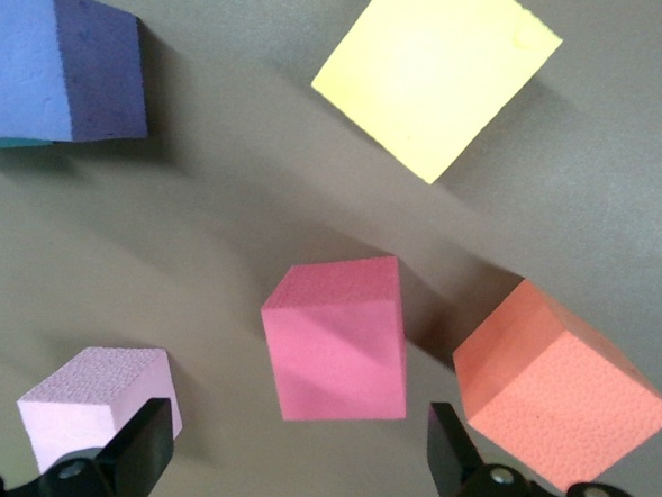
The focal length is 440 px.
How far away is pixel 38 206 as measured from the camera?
267mm

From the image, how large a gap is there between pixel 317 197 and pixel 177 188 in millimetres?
81

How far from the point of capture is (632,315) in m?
0.23

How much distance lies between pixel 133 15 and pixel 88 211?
4.49 inches

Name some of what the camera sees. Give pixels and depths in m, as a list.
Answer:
- dark pink cube [336,340]: 0.191 m
- pale pink cube [98,403]: 0.230 m

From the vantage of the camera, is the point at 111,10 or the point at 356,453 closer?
the point at 111,10

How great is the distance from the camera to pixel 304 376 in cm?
19.9

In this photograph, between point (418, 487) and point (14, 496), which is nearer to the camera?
point (14, 496)

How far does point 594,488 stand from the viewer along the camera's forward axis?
97 millimetres

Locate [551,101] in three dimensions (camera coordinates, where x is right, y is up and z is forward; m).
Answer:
(0.102, 0.068, 0.203)

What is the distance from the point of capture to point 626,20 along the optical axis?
0.623 feet

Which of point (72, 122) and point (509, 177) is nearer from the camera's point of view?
point (72, 122)

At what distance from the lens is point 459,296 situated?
23.8cm

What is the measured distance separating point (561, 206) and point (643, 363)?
0.10m

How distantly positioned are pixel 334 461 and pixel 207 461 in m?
0.09

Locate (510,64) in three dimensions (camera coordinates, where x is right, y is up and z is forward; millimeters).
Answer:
(61, 62, 149)

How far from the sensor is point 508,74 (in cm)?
15.0

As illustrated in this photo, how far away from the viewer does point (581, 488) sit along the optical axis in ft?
0.33
